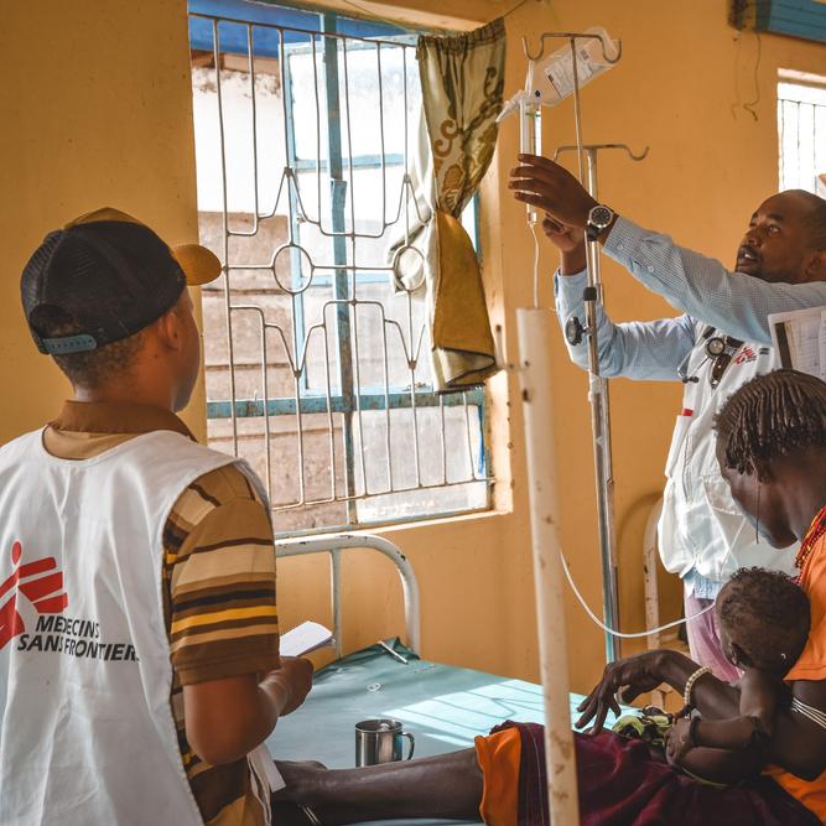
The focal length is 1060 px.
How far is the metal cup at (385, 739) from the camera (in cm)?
210.2
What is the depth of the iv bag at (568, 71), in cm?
263.5
